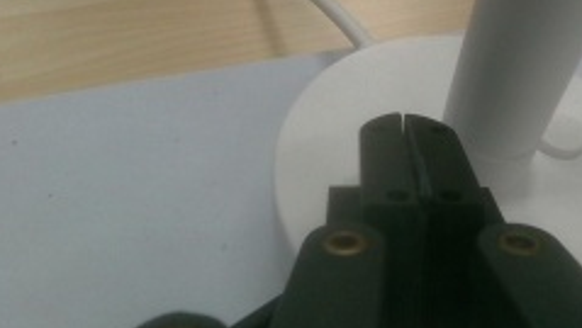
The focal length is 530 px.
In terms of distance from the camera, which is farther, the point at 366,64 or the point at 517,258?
the point at 366,64

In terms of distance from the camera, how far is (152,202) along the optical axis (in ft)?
0.526

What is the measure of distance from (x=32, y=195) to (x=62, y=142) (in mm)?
20

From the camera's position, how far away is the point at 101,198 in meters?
0.162

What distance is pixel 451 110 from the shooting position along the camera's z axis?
97mm

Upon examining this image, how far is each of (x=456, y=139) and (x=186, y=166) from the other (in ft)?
0.313

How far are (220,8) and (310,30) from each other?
0.046 m

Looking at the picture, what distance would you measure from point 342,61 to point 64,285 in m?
0.095

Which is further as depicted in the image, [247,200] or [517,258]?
[247,200]

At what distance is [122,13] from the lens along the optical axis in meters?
0.251

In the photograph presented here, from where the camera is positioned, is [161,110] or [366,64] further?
[161,110]

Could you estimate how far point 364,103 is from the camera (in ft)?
0.461

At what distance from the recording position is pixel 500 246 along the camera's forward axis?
0.066m

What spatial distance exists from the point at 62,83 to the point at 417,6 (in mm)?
162

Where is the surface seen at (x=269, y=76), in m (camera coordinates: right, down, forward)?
(-0.007, -0.032, 0.190)

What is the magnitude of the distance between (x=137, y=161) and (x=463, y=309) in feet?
0.398

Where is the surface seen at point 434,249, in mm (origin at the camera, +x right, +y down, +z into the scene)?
(21, 12, 75)

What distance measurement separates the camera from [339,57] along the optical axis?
196 millimetres

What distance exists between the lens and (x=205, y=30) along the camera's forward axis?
9.54 inches

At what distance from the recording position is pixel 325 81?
0.481 feet

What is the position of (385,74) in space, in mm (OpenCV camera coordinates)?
(27, -26, 147)

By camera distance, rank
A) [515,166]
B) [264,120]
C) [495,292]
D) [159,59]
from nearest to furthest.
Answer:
[495,292]
[515,166]
[264,120]
[159,59]

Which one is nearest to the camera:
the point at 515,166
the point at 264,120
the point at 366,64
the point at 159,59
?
the point at 515,166
